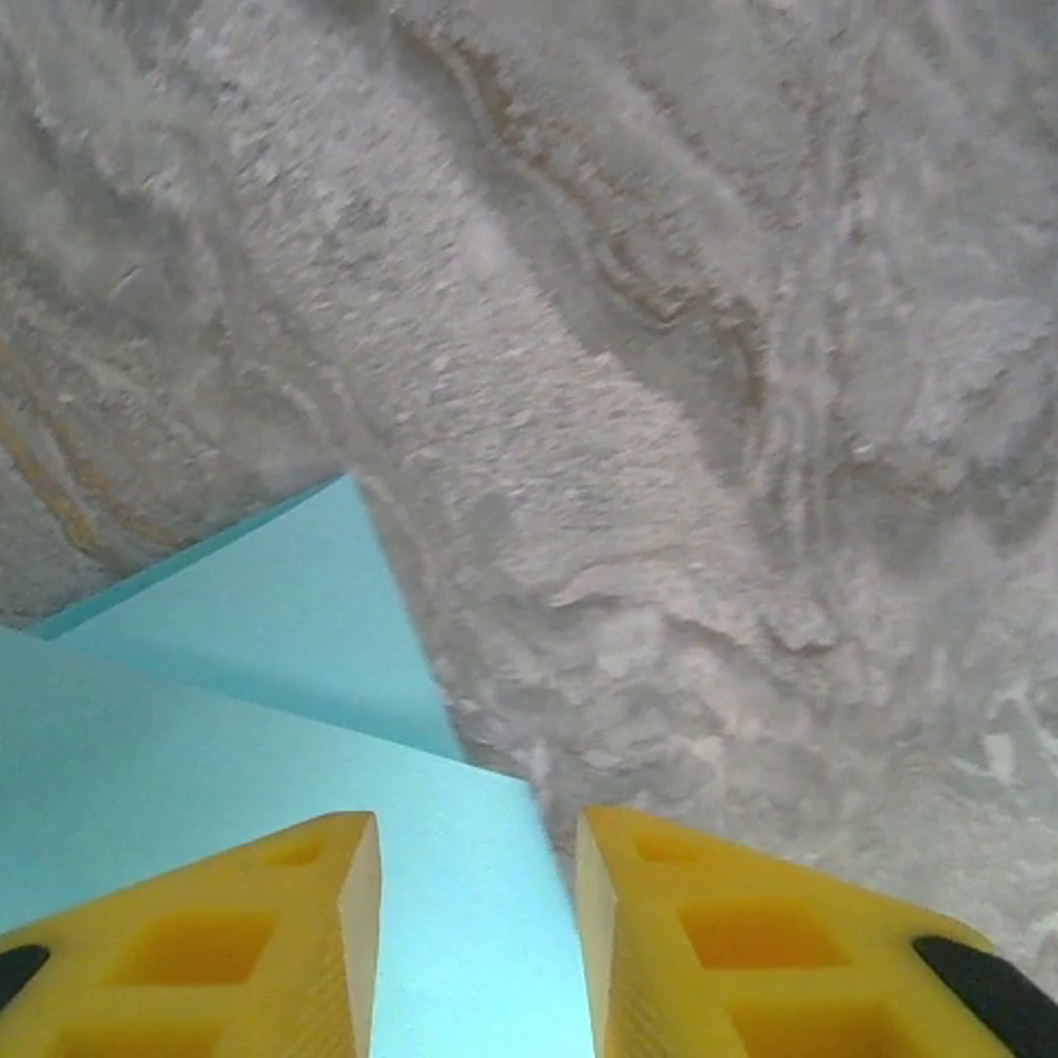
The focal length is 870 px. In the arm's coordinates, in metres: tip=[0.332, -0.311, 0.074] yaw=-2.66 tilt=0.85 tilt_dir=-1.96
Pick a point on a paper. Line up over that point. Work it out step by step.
Paper: pixel (89, 772)
Going straight down, the gripper lands at: (284, 786)
Gap right in the image ≈ -0.027 m
Gap up in the image ≈ 0.005 m
Image right, in the arm's axes = (cos(yaw), sin(yaw)) = (cos(-2.66), sin(-2.66)) = (-0.886, -0.463)
Image up, in the arm's axes = (-sin(yaw), cos(yaw)) = (0.463, -0.886)
Move = gap right * image right + gap up * image up = -0.027 * (-0.886, -0.463) + 0.005 * (0.463, -0.886) = (0.026, 0.008) m
Target = tip + move = (0.332, -0.311) + (0.026, 0.008) = (0.358, -0.303) m
Length of the move = sqrt(0.026^2 + 0.008^2) = 0.027 m
Already lined up (within 0.02 m)? 0.027 >= 0.02, so no
